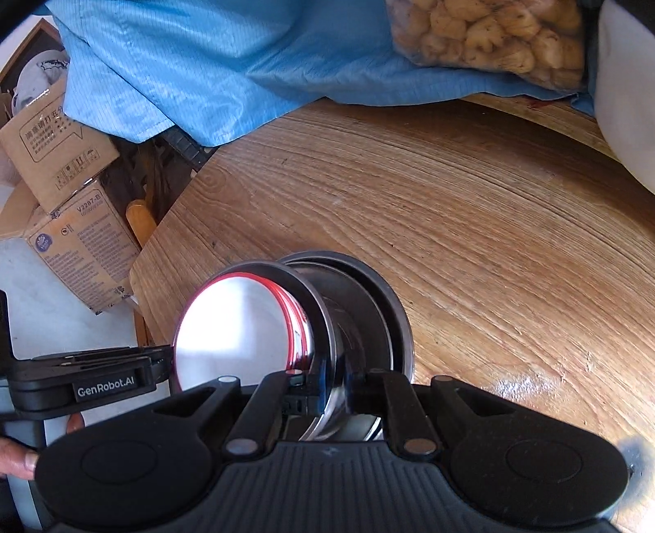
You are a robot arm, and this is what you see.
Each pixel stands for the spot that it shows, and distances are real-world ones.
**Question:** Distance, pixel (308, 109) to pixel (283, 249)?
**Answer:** My estimate is 8 inches.

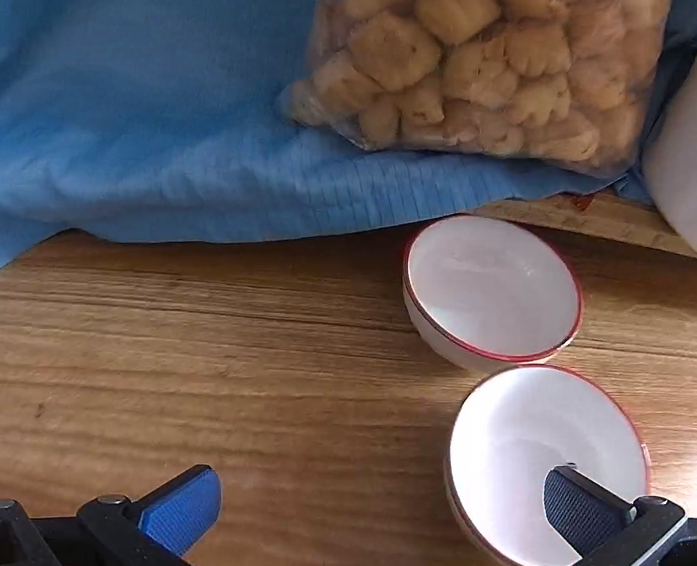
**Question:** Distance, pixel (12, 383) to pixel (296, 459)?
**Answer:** My estimate is 6 inches.

